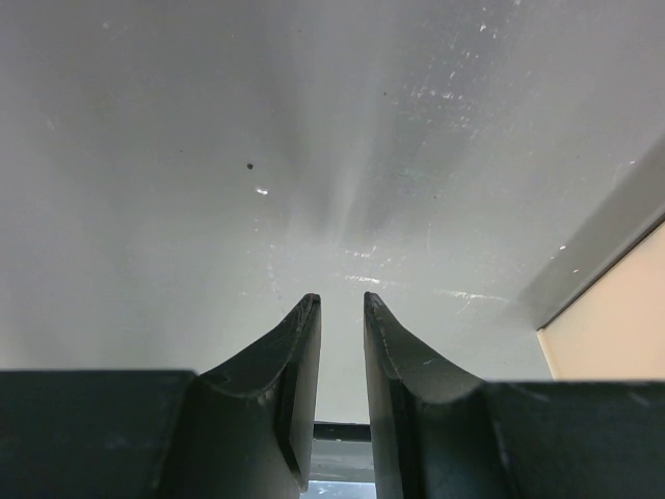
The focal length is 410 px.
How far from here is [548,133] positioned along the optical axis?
13.3 cm

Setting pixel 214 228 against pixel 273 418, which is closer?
pixel 273 418

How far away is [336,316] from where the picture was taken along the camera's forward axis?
0.21 m

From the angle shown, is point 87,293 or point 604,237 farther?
point 87,293

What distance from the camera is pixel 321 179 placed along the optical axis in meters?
0.14

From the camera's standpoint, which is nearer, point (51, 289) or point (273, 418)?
point (273, 418)

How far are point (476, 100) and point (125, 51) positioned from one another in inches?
4.02

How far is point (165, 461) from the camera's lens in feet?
0.10

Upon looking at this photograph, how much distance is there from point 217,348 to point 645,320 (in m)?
0.21

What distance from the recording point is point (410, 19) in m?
0.11

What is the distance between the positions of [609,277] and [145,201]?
202mm

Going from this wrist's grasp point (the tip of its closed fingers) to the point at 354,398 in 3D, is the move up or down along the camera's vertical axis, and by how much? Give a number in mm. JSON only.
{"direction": "down", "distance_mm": 89}

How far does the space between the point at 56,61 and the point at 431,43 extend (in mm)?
104

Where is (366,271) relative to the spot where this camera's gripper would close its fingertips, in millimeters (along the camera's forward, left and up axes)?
(36, -12, 9)

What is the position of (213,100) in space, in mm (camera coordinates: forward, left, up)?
(122, 37, 45)

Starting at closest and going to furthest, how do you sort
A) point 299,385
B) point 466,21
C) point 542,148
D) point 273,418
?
point 273,418 → point 299,385 → point 466,21 → point 542,148

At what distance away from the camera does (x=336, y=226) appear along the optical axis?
0.16 m

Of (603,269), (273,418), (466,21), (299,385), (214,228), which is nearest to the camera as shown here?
(273,418)

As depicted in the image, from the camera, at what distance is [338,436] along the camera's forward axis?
357 millimetres

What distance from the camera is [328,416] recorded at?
31.9 centimetres

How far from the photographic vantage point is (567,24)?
108 millimetres

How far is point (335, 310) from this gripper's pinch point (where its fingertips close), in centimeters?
6.1

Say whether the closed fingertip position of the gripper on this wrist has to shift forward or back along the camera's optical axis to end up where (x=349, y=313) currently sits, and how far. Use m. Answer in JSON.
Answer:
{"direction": "forward", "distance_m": 0.062}

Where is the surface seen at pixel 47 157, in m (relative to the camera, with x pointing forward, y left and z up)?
(0.135, 0.098, 0.031)

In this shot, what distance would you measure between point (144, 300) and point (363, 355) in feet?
0.41

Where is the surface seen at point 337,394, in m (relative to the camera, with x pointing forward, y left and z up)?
(0.288, 0.000, -0.103)

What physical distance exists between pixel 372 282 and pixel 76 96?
13.3cm
